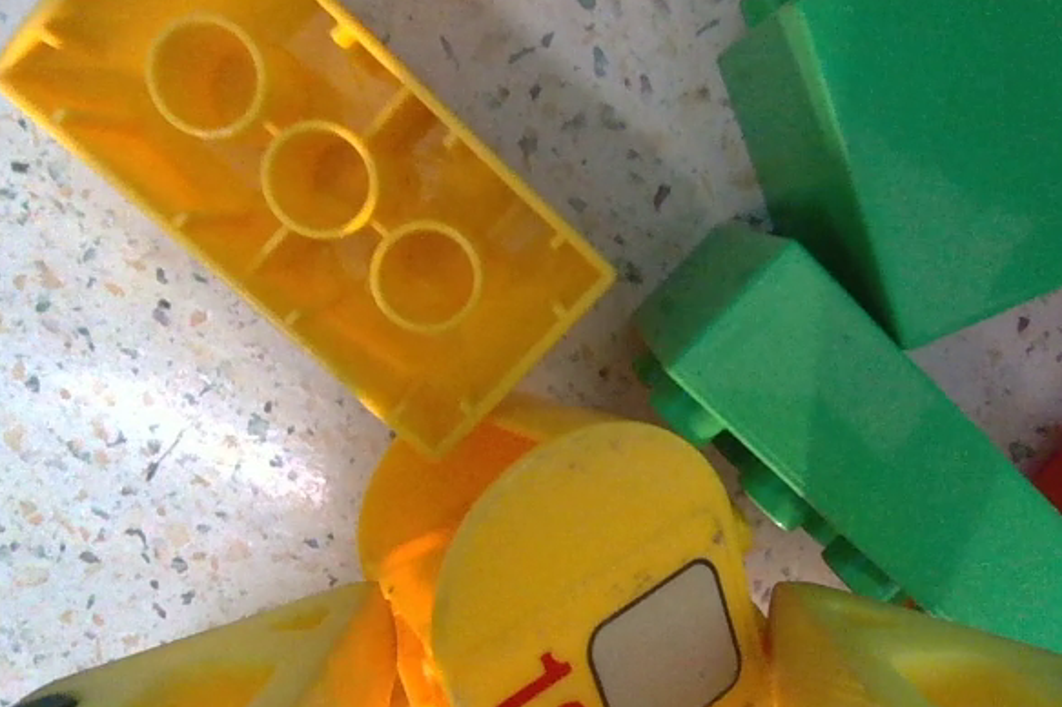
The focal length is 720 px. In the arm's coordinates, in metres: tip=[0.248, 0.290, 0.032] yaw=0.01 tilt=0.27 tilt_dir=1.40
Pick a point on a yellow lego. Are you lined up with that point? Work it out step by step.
Yellow lego: pixel (594, 531)
Spot straight below the gripper: (579, 620)
Error right in the picture ≈ 0.001 m
Error up in the picture ≈ 0.020 m
Picture right, in the arm's axes = (cos(yaw), sin(yaw)) = (cos(0.01), sin(0.01)) = (1.000, 0.010)
Picture up, in the arm's axes = (-sin(yaw), cos(yaw)) = (-0.010, 1.000)
Move = error right · picture right + error up · picture up = 0.001 · (1.000, 0.010) + 0.020 · (-0.010, 1.000) = (0.001, 0.020) m
Target = tip + move = (0.248, 0.290) + (0.001, 0.020) = (0.249, 0.310) m
Distance to move = √(0.001² + 0.020²) = 0.02002 m
Lined up (within 0.02 m)? 0.02002 ≥ 0.02, so no
